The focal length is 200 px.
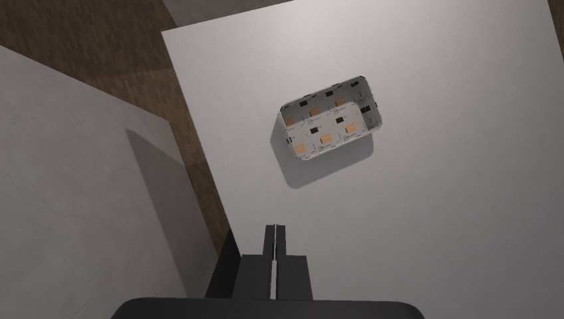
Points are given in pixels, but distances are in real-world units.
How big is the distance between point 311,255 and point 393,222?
8.23 inches

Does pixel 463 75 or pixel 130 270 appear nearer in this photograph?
pixel 130 270

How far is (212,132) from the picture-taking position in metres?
0.415

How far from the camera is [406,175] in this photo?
477 mm

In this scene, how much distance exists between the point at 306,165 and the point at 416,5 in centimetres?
46.8

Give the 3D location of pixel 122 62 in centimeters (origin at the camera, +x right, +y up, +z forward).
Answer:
(-76.2, 46.1, 95.4)

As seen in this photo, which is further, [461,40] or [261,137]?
[461,40]

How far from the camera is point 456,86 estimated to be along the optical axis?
49.6cm

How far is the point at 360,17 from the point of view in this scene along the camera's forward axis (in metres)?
0.460

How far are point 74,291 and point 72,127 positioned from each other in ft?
1.018

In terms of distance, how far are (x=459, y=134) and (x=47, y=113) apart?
0.886m

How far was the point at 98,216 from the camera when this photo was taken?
1.324ft

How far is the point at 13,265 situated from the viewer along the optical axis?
0.256m

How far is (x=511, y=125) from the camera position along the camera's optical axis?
518 millimetres

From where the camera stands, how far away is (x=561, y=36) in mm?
1318

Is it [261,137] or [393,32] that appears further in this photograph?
[393,32]

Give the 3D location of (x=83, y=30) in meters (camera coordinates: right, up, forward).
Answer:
(-0.923, 0.598, 0.931)

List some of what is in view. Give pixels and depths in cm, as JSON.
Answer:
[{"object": "tray", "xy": [329, 117], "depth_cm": 44.7}]
